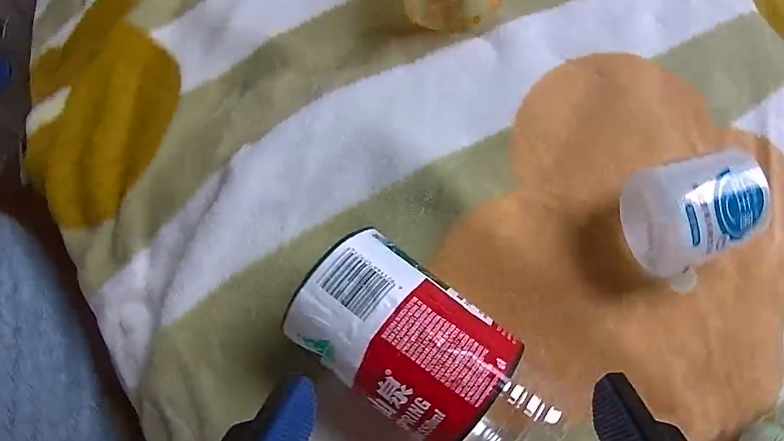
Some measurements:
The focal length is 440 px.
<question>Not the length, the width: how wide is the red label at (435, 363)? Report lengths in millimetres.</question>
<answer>about 46 mm</answer>
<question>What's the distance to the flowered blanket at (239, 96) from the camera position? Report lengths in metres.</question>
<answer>about 0.22 m</answer>
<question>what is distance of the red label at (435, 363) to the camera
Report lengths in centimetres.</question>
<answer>about 15 cm</answer>
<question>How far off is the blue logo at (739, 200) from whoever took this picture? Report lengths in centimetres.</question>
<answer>about 19 cm</answer>
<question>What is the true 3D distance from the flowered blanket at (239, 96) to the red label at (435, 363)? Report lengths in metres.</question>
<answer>about 0.18 m</answer>
